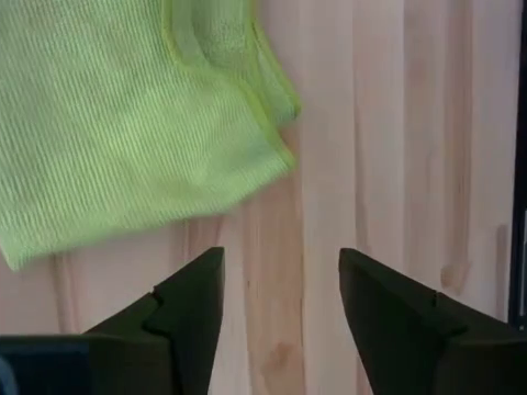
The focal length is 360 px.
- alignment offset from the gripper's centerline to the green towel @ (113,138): 7.8cm left and 2.4cm up
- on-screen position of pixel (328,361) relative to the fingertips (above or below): below
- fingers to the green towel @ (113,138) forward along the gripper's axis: 7.8cm
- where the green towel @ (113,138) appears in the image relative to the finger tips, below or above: above
